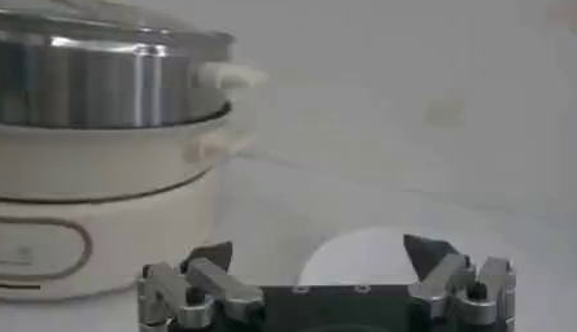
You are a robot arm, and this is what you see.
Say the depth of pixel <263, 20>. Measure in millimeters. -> I'd estimate 704 millimeters.
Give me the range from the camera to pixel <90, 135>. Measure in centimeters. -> 31.1 centimeters from the camera.
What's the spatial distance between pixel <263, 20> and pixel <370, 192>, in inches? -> Just about 13.1 inches.
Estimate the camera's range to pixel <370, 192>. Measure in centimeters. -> About 68.7 centimeters from the camera.
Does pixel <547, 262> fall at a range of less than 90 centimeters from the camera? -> yep
